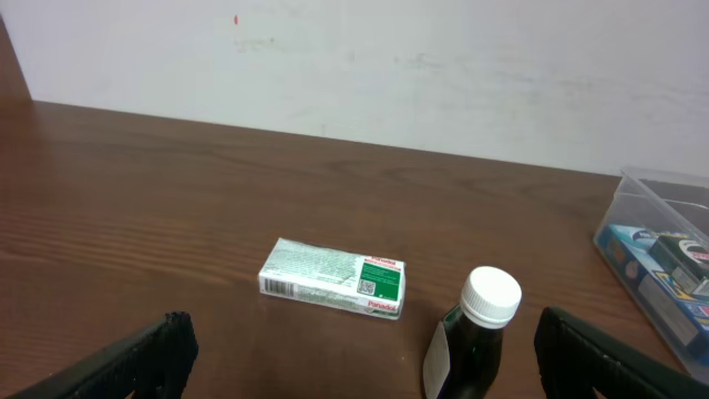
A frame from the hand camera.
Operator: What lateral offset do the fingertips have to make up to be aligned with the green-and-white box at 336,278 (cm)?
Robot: left by 1.8 cm
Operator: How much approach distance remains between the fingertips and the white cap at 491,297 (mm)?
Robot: roughly 80 mm
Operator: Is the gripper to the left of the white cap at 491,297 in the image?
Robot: yes
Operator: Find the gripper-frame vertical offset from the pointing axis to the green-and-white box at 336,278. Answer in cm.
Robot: down by 12.1 cm
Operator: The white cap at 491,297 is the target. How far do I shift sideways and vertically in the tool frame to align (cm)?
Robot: right by 7.3 cm / down by 6.0 cm
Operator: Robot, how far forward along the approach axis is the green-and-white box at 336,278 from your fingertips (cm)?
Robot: roughly 17.3 cm
